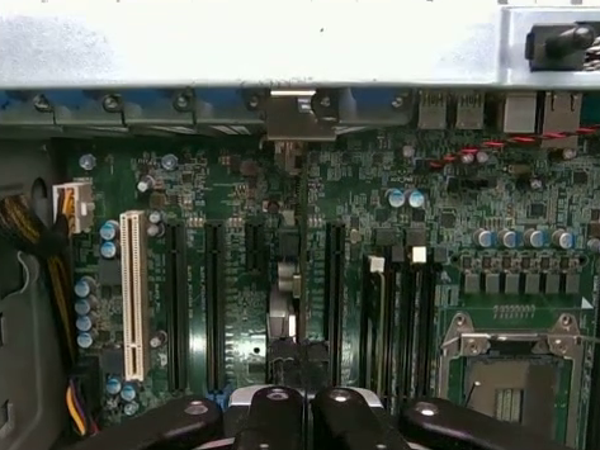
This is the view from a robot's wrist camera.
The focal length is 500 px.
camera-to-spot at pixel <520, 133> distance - 9.2 inches.
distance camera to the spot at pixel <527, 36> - 4.0 inches.
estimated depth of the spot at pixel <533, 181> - 9.8 inches.
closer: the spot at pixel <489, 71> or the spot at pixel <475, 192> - The spot at pixel <489, 71>.
